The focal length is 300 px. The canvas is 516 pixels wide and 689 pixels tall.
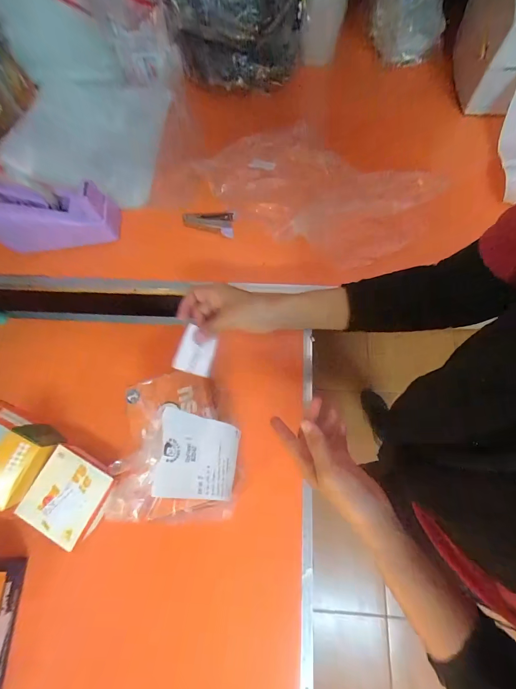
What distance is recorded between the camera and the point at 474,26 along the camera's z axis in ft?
1.88

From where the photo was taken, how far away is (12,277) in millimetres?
505

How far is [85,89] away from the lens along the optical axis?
0.64 m

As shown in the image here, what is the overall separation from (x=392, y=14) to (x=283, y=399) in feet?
2.58

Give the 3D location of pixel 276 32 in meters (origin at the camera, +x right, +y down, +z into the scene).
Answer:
(0.032, -0.542, 0.519)

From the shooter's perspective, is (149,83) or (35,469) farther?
(149,83)

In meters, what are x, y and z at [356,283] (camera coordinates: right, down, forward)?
(0.122, -0.075, 0.372)

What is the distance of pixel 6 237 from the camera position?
0.48 meters

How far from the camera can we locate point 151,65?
60.0 centimetres

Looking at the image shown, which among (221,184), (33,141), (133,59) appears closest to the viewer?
(221,184)

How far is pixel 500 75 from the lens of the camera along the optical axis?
1.642ft

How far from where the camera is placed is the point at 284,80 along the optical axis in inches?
24.48

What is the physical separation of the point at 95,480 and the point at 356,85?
42.09 inches

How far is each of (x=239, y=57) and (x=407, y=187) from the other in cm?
43.7

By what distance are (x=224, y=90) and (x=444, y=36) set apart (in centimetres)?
43.4

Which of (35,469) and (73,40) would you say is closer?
(35,469)

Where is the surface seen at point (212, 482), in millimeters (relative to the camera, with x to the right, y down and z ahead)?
(-45, 138, 299)

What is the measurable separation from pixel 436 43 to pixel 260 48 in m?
0.34

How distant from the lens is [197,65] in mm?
594

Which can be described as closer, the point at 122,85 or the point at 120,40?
the point at 120,40

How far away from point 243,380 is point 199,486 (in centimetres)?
33.8

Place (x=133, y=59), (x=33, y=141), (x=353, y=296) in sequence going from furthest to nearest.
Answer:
(x=33, y=141) > (x=133, y=59) > (x=353, y=296)

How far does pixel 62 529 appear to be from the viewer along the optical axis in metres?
0.42
